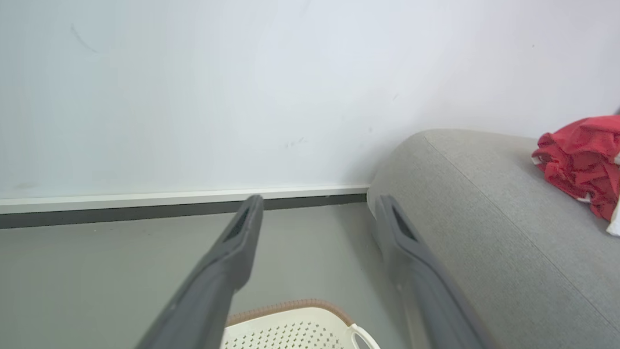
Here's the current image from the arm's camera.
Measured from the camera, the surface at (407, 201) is 22 inches away.
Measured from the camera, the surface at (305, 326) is 17 inches away.
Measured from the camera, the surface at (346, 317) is 16 inches away.
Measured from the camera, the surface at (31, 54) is 14 inches away.
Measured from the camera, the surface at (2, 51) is 14 inches away.
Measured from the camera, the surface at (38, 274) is 18 inches away.
